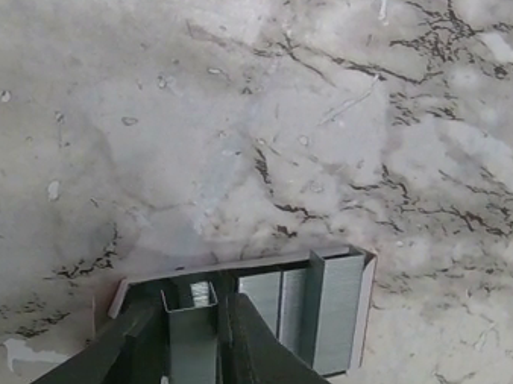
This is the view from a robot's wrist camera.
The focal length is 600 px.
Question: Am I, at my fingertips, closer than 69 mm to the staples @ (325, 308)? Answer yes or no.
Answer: Yes.

